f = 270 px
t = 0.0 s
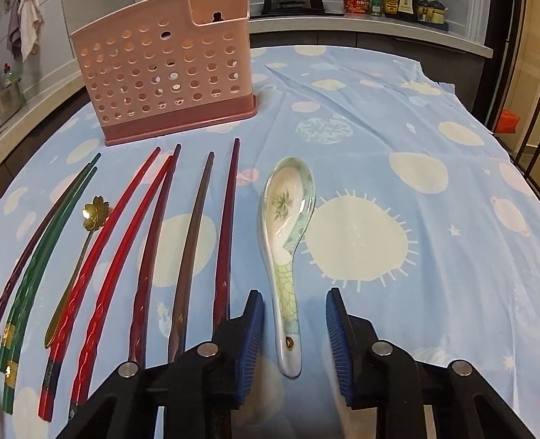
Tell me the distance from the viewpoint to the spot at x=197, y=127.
26.0 cm or so.
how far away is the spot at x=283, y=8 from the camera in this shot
Depth: 78.3 cm.
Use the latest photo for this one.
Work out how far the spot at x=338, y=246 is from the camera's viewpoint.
14.3 cm.
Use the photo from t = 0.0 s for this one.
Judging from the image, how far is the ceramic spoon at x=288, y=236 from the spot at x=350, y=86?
About 26.2 cm apart.
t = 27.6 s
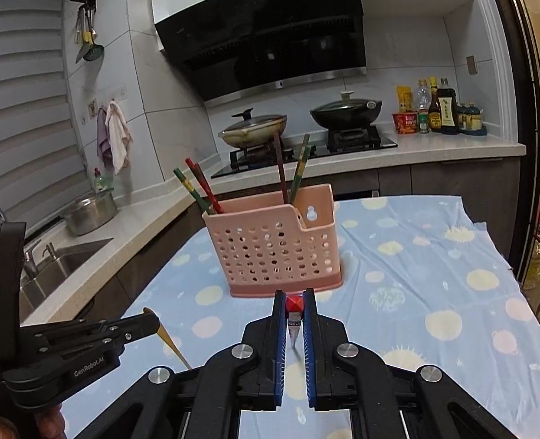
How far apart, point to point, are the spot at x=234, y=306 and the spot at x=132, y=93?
Straight line: 97.1 cm.
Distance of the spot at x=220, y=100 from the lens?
137.1 cm.
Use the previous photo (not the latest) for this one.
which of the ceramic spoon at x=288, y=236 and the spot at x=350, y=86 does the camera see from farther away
The farther one is the spot at x=350, y=86.
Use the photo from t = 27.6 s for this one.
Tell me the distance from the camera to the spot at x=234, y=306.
That's 40.3 cm.
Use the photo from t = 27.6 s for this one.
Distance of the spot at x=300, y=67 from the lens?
I'd say 118.5 cm.
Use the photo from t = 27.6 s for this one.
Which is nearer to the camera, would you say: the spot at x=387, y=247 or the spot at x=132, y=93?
The spot at x=387, y=247 is closer.
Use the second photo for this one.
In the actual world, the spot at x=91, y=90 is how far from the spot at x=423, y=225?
Somewhere around 137.1 cm.
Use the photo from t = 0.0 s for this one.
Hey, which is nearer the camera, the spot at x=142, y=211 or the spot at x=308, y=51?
That's the spot at x=142, y=211.
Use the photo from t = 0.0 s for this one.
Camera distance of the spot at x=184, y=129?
About 25.9 cm from the camera.
